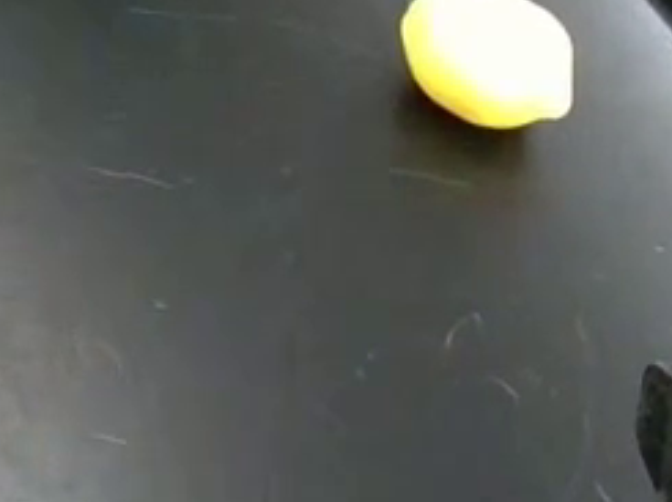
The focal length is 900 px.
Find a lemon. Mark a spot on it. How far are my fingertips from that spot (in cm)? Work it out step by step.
Where the fingertips would meet: pixel (342, 417), depth ≈ 10.9 cm
Lemon: pixel (489, 56), depth ≈ 32.7 cm
Forward = object depth − fingertip depth = 32.7 − 10.9 = 21.8 cm
Right of the fingertips ≈ 7.5 cm
Down from the fingertips ≈ -9.4 cm
Straight-line distance = √(forward² + right² + down²) = √(21.8² + 7.5² + (-9.4)²) = 24.9 cm
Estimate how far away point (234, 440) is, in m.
0.302
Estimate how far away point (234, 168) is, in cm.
35.0
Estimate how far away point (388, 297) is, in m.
0.326
